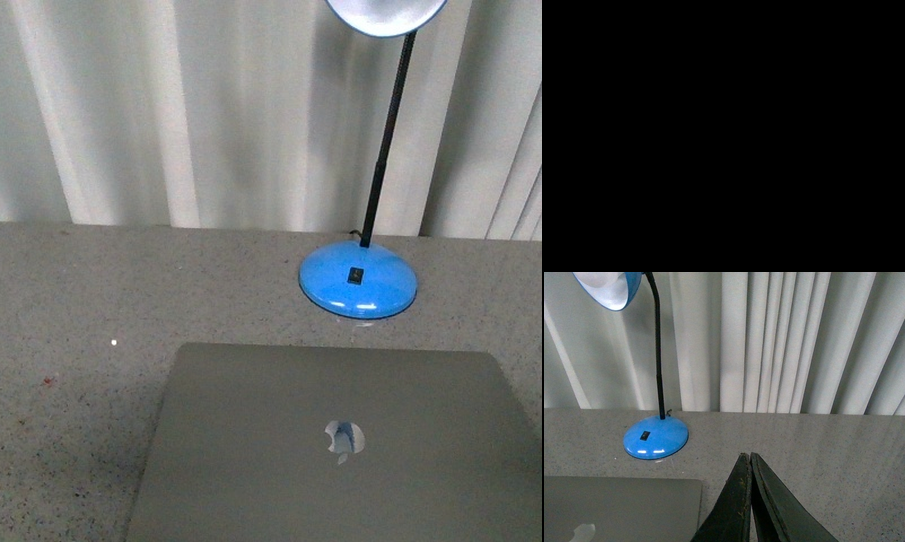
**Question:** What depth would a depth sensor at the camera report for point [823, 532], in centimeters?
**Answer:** 5.9

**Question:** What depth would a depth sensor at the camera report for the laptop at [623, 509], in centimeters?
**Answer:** 34.1

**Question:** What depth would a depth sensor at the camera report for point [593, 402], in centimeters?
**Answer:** 59.3

